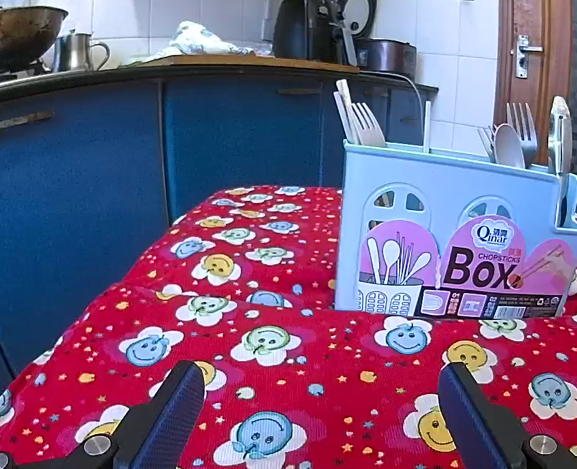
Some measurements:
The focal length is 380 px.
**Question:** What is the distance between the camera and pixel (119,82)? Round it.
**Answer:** 22 inches

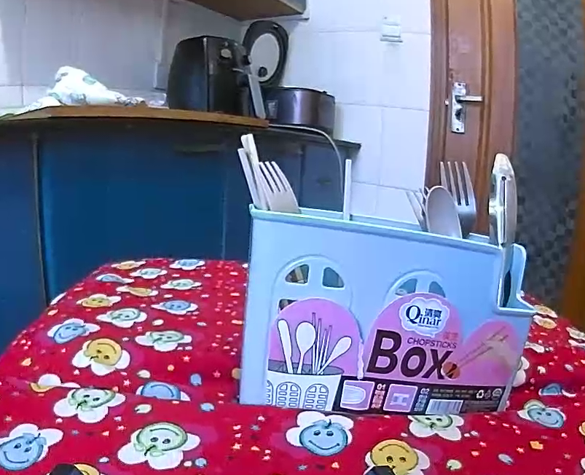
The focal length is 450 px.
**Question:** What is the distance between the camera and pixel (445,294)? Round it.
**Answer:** 10 inches

